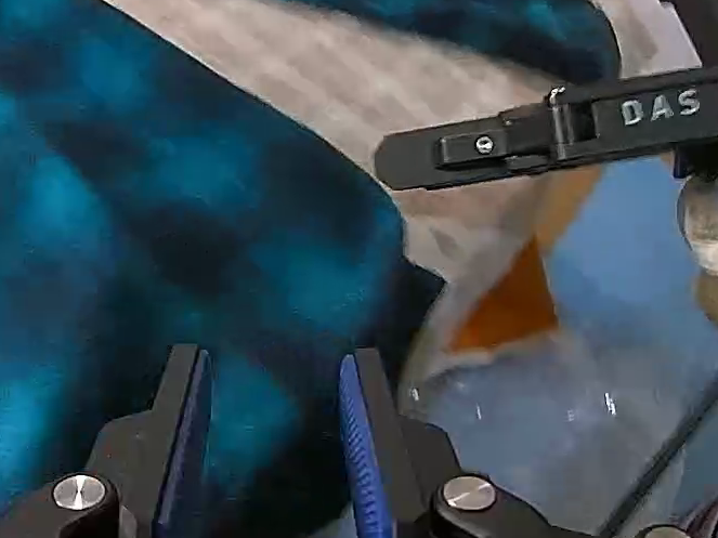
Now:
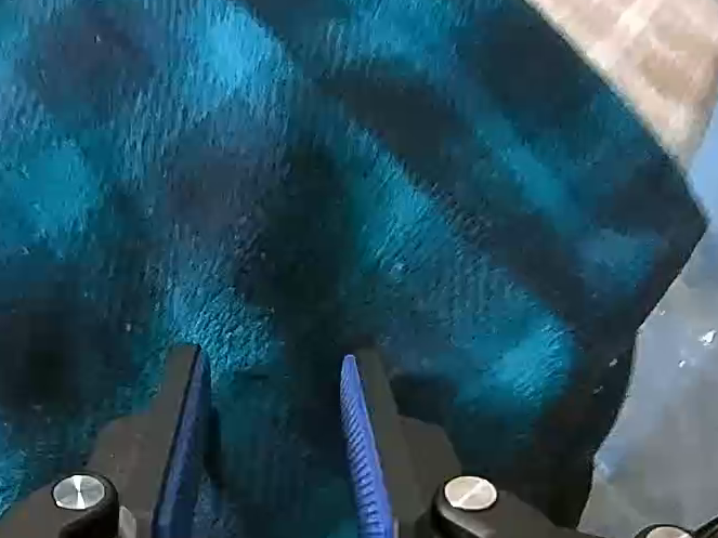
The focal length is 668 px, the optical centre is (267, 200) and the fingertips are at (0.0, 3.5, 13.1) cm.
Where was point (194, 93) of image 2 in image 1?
[35, 235]
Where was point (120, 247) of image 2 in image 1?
out of view
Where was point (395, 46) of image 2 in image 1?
[196, 190]
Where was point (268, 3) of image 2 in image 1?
[90, 162]
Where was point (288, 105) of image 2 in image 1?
[106, 243]
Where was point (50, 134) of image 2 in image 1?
out of view
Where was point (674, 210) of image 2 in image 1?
[426, 310]
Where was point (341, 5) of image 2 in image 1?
[154, 160]
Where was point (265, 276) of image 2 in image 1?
[93, 383]
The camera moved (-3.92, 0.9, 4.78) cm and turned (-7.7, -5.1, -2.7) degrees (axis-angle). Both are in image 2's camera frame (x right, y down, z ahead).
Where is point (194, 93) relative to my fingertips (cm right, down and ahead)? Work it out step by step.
Match in image 1: (35, 235)
Lens distortion: too large to triangulate
Depth by eye ≈ 14.5 cm
Right of the camera = (x − centre x) × depth ÷ focal length = (194 − 267) × 14.5 ÷ 668 = -1.6 cm
Down from the camera = (y − centre y) × depth ÷ focal length = (93 − 200) × 14.5 ÷ 668 = -2.3 cm
From the fingertips = (right, down, depth) − fingertips = (-1.6, -2.3, 14.5) − (0.0, 3.5, 13.1) = (-1.6, -5.8, 1.4) cm
Is that point where the fingertips would close? no
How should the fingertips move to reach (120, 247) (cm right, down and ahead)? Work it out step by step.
Match in image 1: out of view, so can't triangulate
Depth by eye ≈ 13.1 cm
Right of the camera = (x − centre x) × depth ÷ focal length = (120 − 267) × 13.1 ÷ 668 = -2.9 cm
Down from the camera = (y − centre y) × depth ÷ focal length = (247 − 200) × 13.1 ÷ 668 = 0.9 cm
From the fingertips = (right, down, depth) − fingertips = (-2.9, 0.9, 13.1) − (0.0, 3.5, 13.1) = (-2.9, -2.6, 0.0) cm
Is that point where the fingertips would close? no
